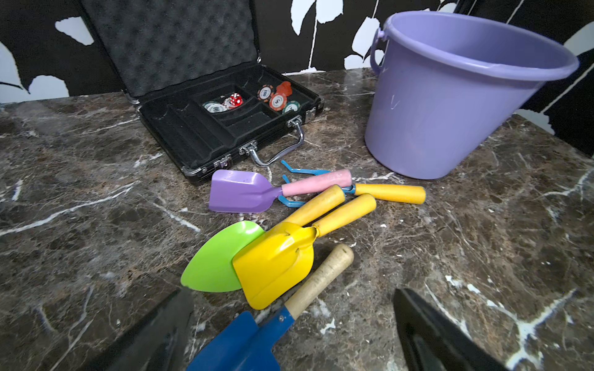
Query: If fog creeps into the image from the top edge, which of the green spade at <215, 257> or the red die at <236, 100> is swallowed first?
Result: the red die
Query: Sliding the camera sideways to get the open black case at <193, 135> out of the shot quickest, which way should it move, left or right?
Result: right
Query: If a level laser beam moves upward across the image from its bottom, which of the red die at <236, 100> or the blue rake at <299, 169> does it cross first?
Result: the blue rake
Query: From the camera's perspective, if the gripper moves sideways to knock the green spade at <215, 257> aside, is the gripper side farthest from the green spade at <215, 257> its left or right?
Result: right
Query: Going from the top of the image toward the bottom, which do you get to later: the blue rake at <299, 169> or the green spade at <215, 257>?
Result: the green spade
